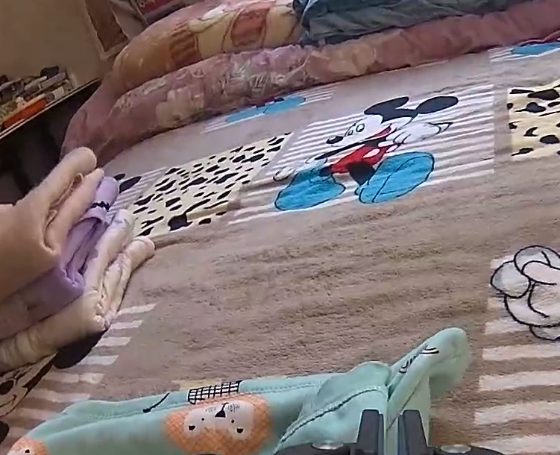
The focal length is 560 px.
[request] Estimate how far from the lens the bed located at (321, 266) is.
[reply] approx. 446 millimeters
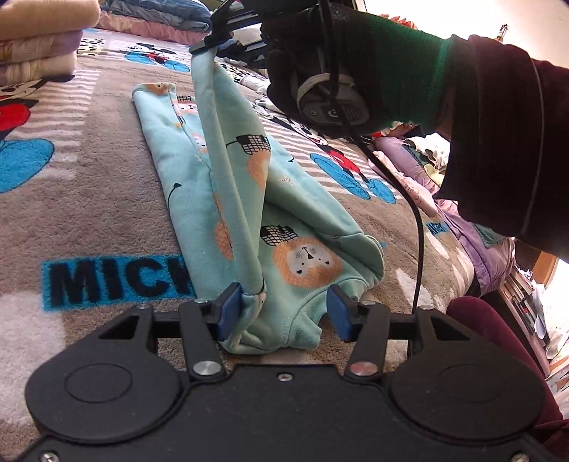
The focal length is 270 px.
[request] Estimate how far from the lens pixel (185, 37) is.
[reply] approx. 910 millimeters
